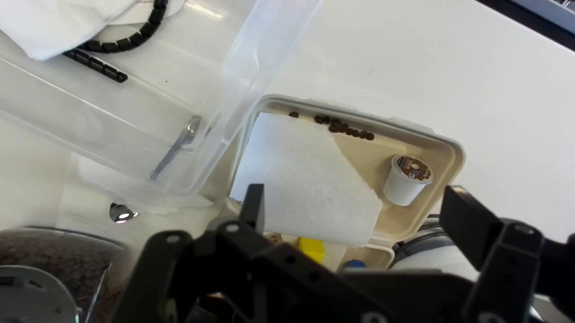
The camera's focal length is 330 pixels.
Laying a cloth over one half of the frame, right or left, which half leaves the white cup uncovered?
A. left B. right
A.
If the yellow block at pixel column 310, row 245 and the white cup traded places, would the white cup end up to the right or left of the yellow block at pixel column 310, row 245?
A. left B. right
A.
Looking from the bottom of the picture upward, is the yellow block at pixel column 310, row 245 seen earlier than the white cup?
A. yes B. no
A.
